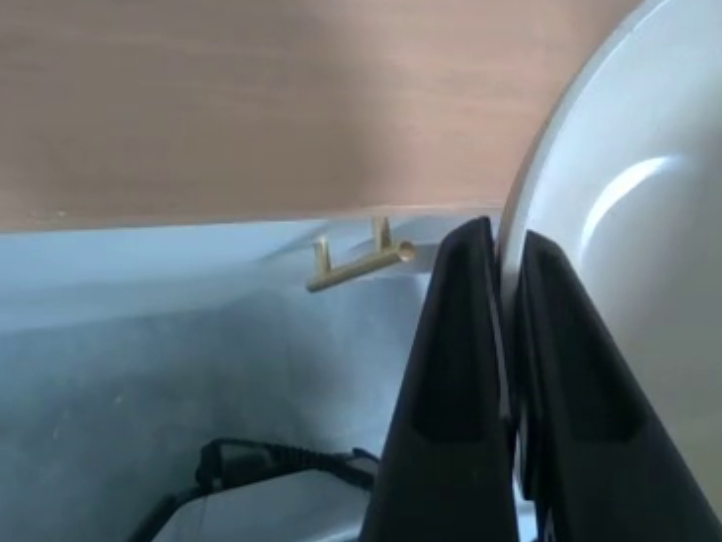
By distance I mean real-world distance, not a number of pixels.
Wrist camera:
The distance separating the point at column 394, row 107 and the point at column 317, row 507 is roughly 65.2 cm.
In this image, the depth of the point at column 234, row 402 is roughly 98.2 cm.
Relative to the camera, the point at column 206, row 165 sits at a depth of 18.7 cm.
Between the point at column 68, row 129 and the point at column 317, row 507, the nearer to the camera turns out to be the point at column 68, row 129.
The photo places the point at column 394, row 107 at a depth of 21.8 cm.
